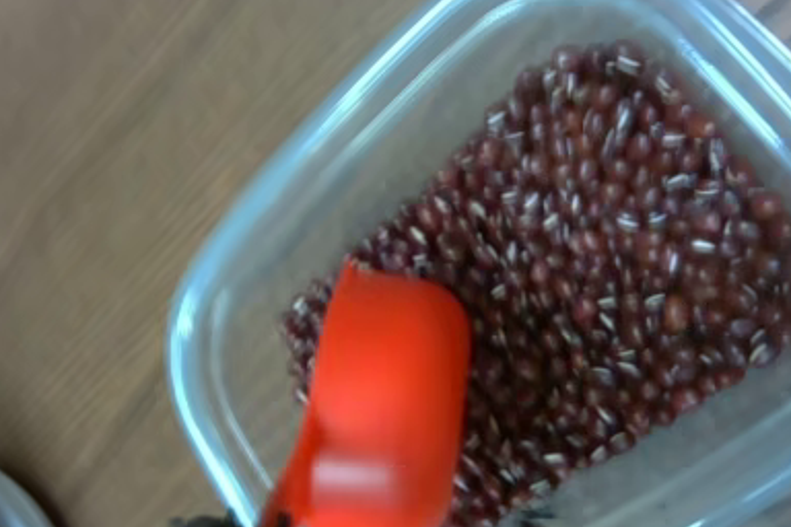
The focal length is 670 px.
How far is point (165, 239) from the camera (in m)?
0.282
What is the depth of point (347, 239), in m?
0.189
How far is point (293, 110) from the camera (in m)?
0.245
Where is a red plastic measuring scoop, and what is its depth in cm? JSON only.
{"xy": [365, 486], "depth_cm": 14.5}
